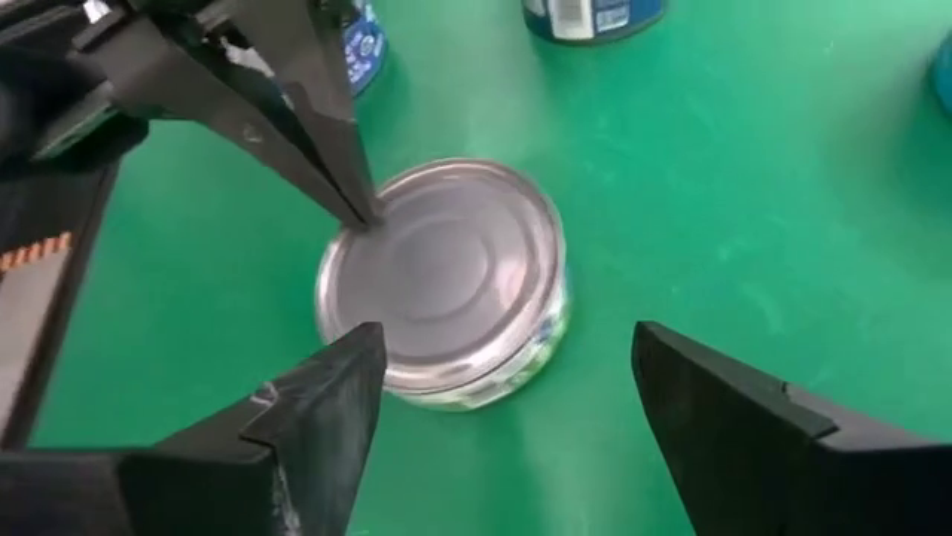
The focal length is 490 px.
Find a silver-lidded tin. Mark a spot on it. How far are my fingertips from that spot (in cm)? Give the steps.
Where the fingertips would meet: pixel (521, 346), depth ≈ 10.9 cm
Silver-lidded tin: pixel (442, 280), depth ≈ 15.9 cm
Forward = object depth - fingertip depth = 15.9 - 10.9 = 5.0 cm
Right of the fingertips ≈ -2.1 cm
Down from the fingertips ≈ -1.3 cm
Distance = √(forward² + right² + down²) = √(5.0² + (-2.1)² + (-1.3)²) = 5.6 cm
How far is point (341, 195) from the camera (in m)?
0.171
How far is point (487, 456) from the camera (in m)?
0.159
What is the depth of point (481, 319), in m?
0.148
